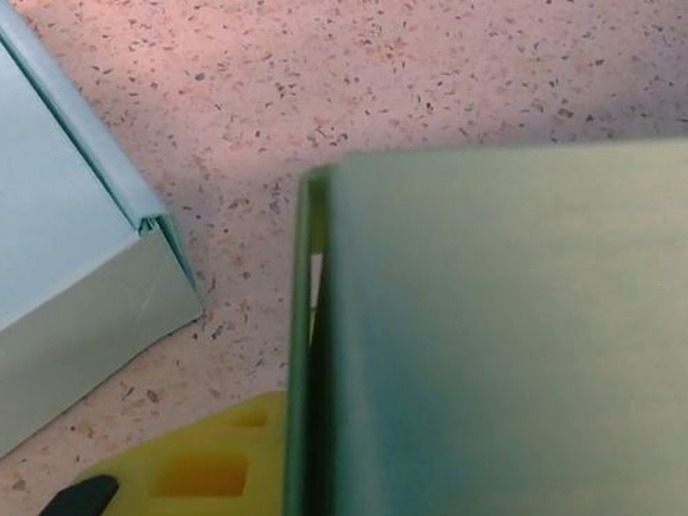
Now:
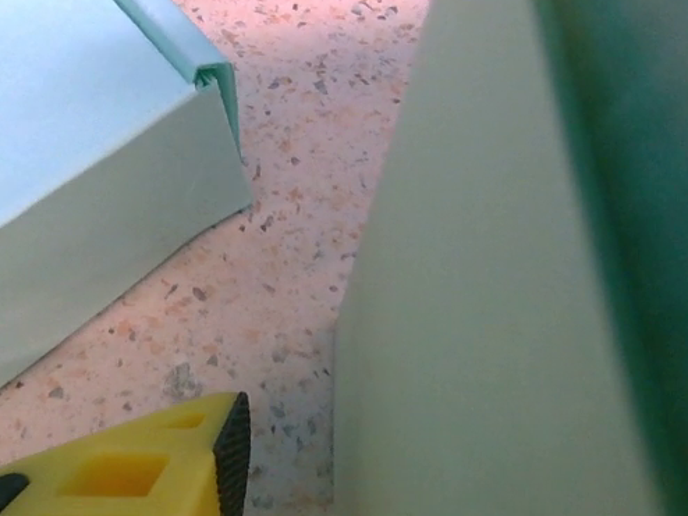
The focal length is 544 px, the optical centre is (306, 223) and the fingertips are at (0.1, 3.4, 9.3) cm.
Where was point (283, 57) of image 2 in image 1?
[243, 180]
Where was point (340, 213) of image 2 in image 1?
[283, 324]
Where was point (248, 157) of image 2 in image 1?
[205, 271]
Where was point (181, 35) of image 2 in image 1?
[130, 190]
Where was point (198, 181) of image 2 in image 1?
[148, 301]
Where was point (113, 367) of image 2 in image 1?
[71, 463]
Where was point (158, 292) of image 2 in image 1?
[116, 394]
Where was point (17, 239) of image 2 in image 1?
out of view
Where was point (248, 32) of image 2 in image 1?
[215, 157]
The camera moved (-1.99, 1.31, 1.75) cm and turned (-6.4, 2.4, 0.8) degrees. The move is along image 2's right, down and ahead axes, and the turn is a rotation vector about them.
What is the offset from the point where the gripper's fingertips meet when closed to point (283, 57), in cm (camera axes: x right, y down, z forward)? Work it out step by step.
Match in image 1: (243, 180)
Lens distortion: small
With the camera's turn undone = (243, 180) rotated by (6.4, -2.4, -0.8) degrees = (218, 119)
Shift in x = 218 - 283 = -65 px
Pixels from centre = 218 - 306 = -88 px
Depth = (focal length * move right - pixels from centre * move ahead) / shift = (544 * (-1.99) - (-88) * 1.75) / (-65) = (-1082.56 - (-154)) / (-65) = -928.56 / (-65) = 14.3 cm
Right of the camera = (x - centre x) * depth / focal length = (283 - 306) * 14.3 / 544 = -0.6 cm
Down from the camera = (y - centre y) * depth / focal length = (57 - 223) * 14.3 / 544 = -4.4 cm
Offset = (right, down, depth) - fingertips = (-0.6, -4.4, 14.3) - (0.1, 3.4, 9.3) = (-0.7, -7.8, 5.0) cm
Between the fingers? no
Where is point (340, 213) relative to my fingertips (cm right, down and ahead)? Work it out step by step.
Match in image 1: (283, 324)
Lens distortion: small
With the camera's turn undone = (283, 324) rotated by (6.4, -2.4, -0.8) degrees = (262, 263)
Shift in x = 262 - 340 = -78 px
Pixels from centre = 262 - 306 = -44 px
Depth = (focal length * move right - pixels from centre * move ahead) / shift = (544 * (-1.99) - (-44) * 1.75) / (-78) = (-1082.56 - (-77)) / (-78) = -1005.56 / (-78) = 12.9 cm
Right of the camera = (x - centre x) * depth / focal length = (340 - 306) * 12.9 / 544 = 0.8 cm
Down from the camera = (y - centre y) * depth / focal length = (213 - 223) * 12.9 / 544 = -0.2 cm
Offset = (right, down, depth) - fingertips = (0.8, -0.2, 12.9) - (0.1, 3.4, 9.3) = (0.7, -3.6, 3.6) cm
Between the fingers? no
